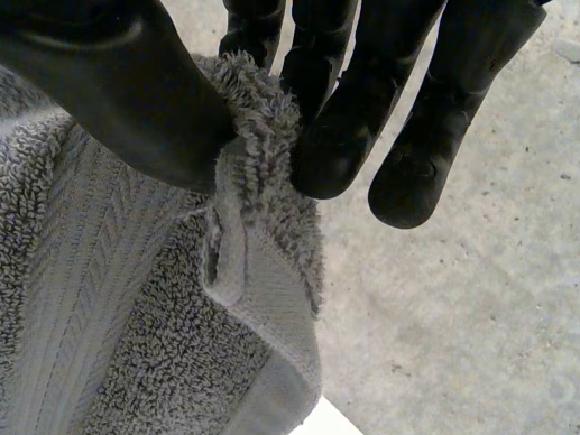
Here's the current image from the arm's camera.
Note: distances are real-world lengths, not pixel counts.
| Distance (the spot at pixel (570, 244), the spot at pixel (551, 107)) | 0.181 metres |
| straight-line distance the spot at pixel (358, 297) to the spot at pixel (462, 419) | 0.216 metres |
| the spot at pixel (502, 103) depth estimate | 0.609 metres |
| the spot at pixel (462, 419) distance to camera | 0.611 metres |
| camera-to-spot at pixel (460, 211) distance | 0.618 metres |
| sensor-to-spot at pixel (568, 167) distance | 0.589 metres |
